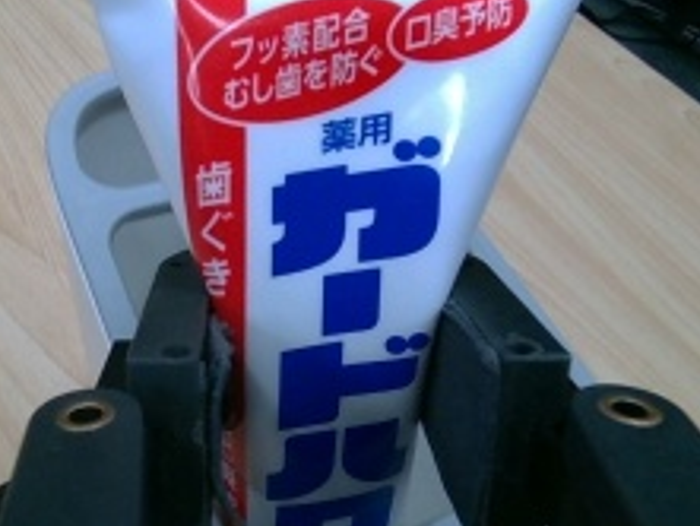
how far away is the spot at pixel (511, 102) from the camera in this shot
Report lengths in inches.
2.9 in

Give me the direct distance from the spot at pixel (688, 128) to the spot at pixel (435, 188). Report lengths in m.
0.355 m

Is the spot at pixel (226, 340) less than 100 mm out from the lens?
yep

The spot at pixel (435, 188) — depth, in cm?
7.6 cm

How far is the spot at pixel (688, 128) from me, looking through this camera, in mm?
383 mm

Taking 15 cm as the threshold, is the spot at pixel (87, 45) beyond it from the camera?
yep

